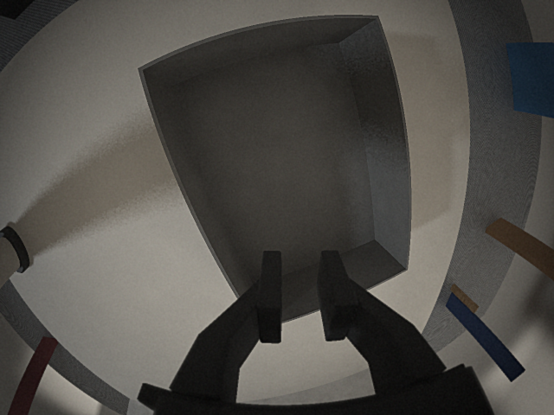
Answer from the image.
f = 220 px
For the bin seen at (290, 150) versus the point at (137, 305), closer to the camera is the bin seen at (290, 150).
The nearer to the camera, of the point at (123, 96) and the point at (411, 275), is the point at (123, 96).
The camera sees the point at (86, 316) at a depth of 25.7 cm.
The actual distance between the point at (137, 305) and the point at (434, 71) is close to 55.3 cm.
